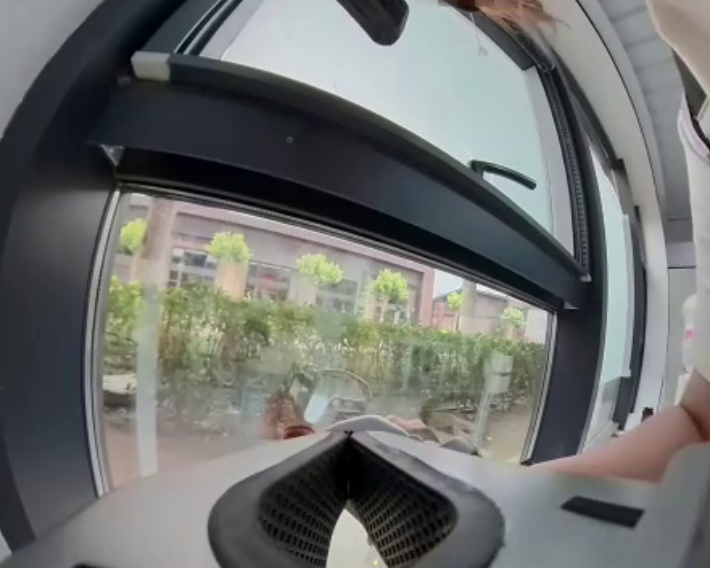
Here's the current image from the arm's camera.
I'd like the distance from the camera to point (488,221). 294 millimetres
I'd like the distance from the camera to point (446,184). 259 millimetres
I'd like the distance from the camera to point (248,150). 172 millimetres
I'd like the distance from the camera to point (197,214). 233 millimetres
